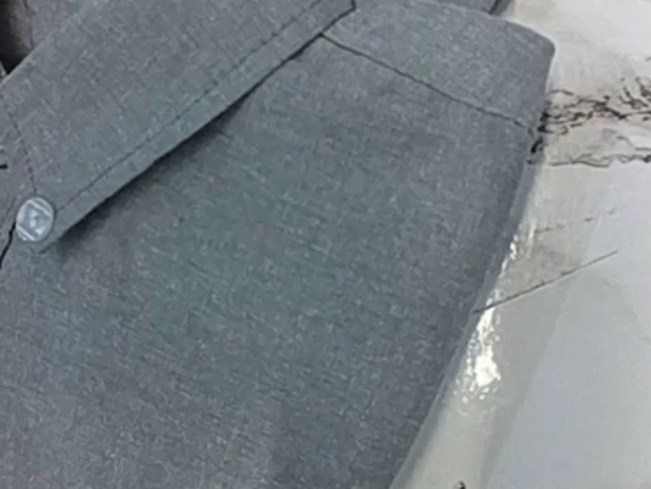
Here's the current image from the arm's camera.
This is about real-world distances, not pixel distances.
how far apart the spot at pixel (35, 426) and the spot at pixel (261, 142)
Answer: 10.1 cm
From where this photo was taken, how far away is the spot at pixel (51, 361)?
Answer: 15.1 cm
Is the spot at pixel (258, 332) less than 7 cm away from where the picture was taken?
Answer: nope
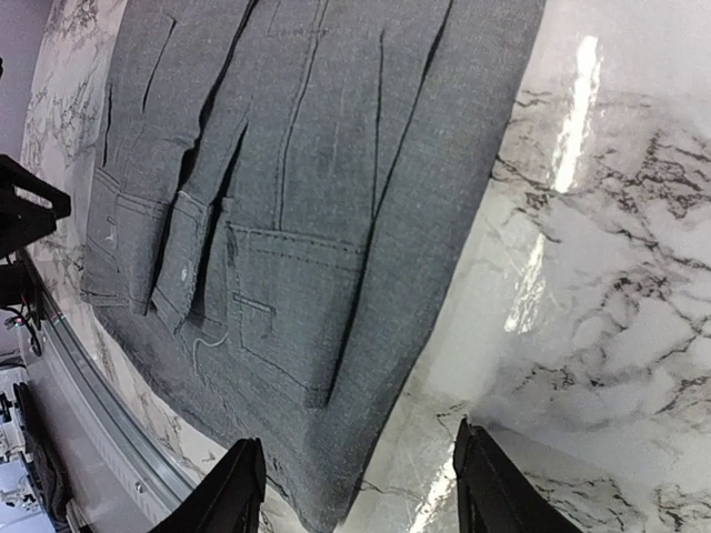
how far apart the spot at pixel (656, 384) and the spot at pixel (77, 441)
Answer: 55.6 cm
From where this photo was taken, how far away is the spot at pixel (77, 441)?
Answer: 37.1 cm
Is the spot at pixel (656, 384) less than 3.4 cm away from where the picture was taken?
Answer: nope
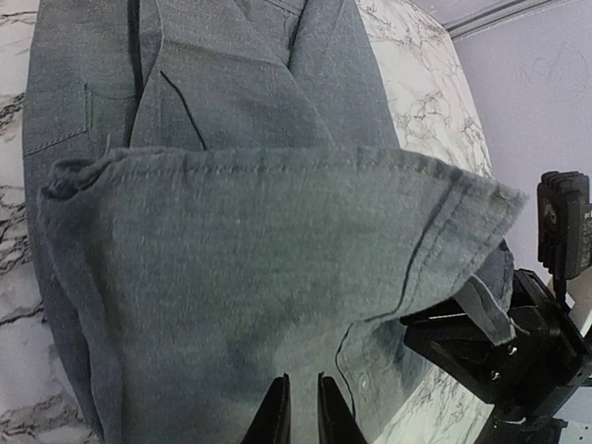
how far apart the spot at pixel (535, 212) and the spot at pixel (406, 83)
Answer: 39.8 cm
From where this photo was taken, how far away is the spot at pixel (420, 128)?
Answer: 31.0 cm
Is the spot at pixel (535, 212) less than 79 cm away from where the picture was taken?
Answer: yep
